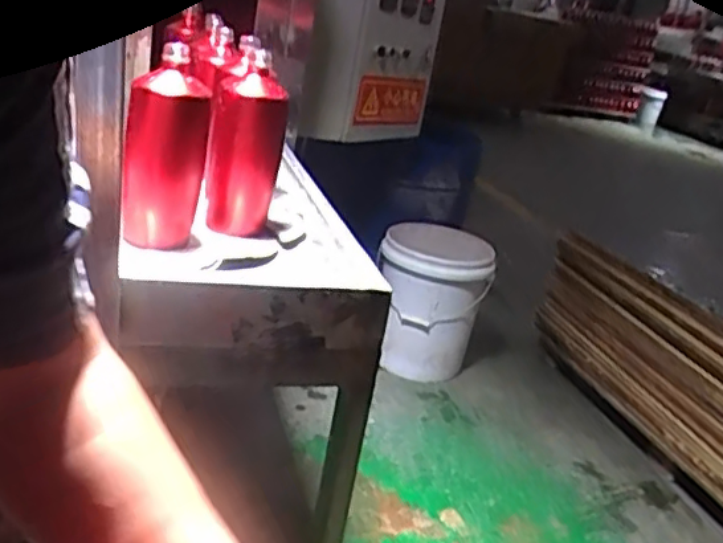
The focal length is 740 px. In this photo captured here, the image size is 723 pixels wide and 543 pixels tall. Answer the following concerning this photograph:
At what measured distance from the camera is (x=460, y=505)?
61.85 inches

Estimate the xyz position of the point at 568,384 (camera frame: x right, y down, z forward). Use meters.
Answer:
(0.594, 0.325, 2.131)

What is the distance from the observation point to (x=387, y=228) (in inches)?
80.19

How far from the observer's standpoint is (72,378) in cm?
38.3

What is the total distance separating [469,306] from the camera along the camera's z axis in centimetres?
194.0

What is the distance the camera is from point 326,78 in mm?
1868

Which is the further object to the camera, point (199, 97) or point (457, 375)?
point (457, 375)

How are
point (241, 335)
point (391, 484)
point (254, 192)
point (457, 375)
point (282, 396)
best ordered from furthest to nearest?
1. point (457, 375)
2. point (282, 396)
3. point (391, 484)
4. point (254, 192)
5. point (241, 335)

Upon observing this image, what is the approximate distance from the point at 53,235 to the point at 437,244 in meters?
1.684

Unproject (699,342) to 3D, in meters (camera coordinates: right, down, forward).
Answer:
(0.758, 0.159, 1.664)

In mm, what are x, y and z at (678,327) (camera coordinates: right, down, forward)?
(735, 130, 1723)

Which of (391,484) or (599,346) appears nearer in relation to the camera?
(391,484)

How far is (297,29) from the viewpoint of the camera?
1.546m

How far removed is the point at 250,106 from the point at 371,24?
3.777 feet

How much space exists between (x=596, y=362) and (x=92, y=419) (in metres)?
1.748

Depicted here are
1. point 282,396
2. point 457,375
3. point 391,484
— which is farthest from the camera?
point 457,375

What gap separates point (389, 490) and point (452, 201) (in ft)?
3.622

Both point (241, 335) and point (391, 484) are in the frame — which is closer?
point (241, 335)

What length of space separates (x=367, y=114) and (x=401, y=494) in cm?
98.2

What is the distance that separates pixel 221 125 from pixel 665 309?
127.4 cm

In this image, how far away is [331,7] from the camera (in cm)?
180.3

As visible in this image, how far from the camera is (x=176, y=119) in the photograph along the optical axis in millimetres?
762

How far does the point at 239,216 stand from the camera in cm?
87.3
